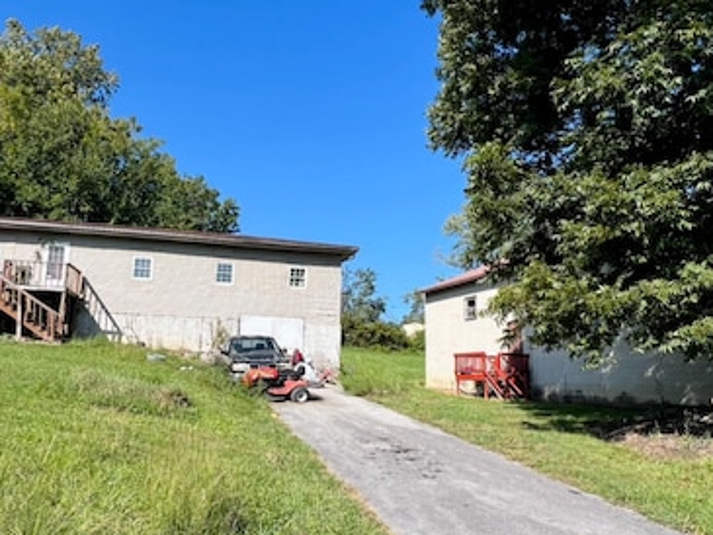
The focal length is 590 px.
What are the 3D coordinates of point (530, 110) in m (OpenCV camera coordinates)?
(3.30, -3.03, 11.88)

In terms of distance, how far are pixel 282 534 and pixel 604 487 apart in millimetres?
4216

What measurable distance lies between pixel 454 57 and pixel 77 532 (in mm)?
11695

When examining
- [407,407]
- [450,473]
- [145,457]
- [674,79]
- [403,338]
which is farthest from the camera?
[403,338]

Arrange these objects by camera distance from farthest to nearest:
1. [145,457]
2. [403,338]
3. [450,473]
1. [403,338]
2. [450,473]
3. [145,457]

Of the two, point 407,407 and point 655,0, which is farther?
point 407,407

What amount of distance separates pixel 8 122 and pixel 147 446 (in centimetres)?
3130

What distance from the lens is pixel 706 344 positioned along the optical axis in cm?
880

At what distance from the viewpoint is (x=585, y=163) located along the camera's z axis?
10.4 metres

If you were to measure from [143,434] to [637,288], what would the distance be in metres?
7.13

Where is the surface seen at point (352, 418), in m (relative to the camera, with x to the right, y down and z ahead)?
(-0.12, 3.00, 11.80)

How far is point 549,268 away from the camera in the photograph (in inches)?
408

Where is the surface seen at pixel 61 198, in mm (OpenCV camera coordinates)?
(-15751, -3689, 30230)

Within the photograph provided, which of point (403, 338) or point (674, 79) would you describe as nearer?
point (674, 79)

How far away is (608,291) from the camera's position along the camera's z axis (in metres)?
9.30

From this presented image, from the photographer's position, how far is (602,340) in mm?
9722

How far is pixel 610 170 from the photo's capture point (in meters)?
10.3

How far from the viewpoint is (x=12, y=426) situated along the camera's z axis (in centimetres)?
615

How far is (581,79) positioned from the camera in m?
9.65

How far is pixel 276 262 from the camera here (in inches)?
847

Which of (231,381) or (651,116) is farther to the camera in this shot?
(231,381)

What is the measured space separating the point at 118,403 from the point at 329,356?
13.0 m

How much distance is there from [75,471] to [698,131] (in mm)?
10226
